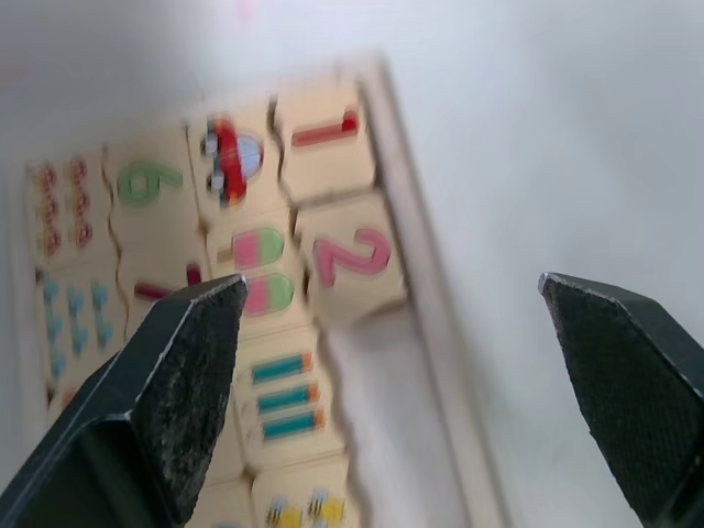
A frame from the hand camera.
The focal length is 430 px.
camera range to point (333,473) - 12.0 cm.
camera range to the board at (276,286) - 12.8 cm.
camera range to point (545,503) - 11.8 cm.
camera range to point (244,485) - 12.0 cm.
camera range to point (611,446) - 7.6 cm.
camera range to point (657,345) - 6.4 cm.
